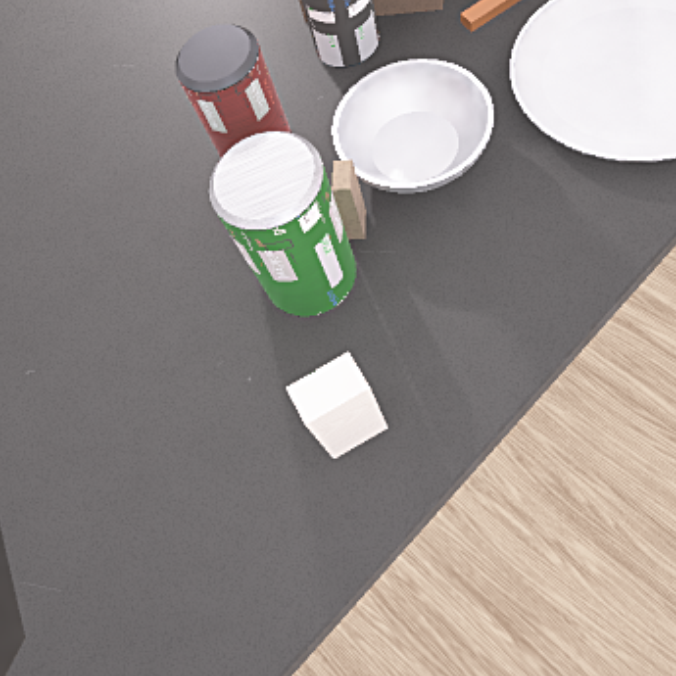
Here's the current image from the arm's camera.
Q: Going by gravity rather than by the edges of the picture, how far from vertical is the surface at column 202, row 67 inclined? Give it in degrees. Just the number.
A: 90
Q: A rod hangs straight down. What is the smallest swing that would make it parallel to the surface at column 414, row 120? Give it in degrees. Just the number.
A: 88
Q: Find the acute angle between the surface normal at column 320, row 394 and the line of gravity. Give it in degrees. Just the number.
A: 0
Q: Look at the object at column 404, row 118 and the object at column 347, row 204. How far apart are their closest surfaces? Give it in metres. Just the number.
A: 0.005
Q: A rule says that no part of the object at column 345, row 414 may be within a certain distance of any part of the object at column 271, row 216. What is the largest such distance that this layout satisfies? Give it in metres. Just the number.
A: 0.067
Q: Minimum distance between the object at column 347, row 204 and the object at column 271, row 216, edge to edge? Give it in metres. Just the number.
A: 0.005
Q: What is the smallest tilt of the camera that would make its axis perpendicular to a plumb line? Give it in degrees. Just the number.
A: 65
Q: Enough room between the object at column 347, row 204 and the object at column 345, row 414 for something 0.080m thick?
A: yes
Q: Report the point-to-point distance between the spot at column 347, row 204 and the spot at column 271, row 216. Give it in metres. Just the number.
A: 0.099
